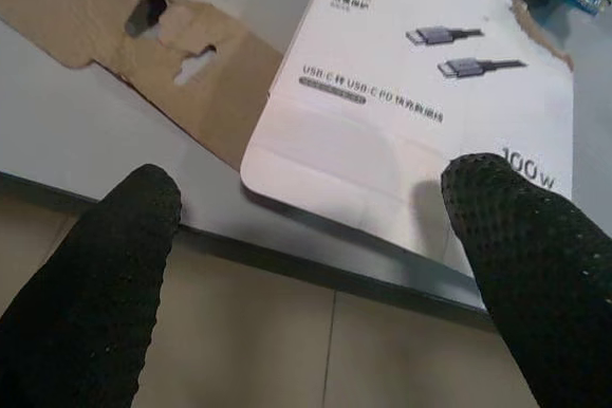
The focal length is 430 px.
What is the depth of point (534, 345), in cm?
6.8
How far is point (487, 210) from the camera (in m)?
0.082
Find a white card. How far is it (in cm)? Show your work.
Position in the image: (411, 112)
Edge pixels: (286, 52), (572, 159)
Span in the image = sqrt((572 - 286)^2 + (159 - 52)^2) = 305 px
Actual span: about 10.1 cm
Distance from the camera = focal length * actual span / span in the image = 430 * 10.1 / 305 = 14.2 cm
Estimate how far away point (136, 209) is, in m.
0.079
